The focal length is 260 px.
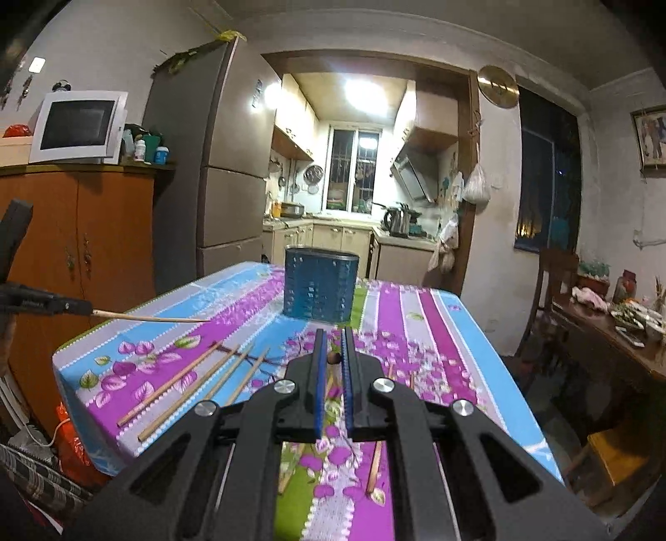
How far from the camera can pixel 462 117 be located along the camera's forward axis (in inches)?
57.09

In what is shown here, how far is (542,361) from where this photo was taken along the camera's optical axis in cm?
120.9

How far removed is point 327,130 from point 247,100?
2799 mm

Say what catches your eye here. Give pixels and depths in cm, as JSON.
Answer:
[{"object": "loose chopsticks", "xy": [191, 390], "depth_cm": 27.1}]

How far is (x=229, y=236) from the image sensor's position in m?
1.17

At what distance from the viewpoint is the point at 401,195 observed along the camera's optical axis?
11.414 ft

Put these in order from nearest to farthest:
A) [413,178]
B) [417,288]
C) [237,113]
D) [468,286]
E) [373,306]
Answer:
1. [373,306]
2. [417,288]
3. [237,113]
4. [468,286]
5. [413,178]

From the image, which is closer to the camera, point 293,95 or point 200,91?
point 200,91

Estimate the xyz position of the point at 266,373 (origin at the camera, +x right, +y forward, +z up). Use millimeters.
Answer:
(-98, 342, -142)

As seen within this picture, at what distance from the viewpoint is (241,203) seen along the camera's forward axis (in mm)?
1219

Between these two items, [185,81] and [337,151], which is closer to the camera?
[185,81]

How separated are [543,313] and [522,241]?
22.89 inches

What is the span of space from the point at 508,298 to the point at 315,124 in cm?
320.5

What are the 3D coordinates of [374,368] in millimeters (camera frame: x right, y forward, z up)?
(15, 92, -35)

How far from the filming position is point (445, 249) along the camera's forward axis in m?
1.60

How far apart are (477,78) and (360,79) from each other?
127.1cm

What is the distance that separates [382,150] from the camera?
3.47 meters

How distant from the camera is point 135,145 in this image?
0.70 metres
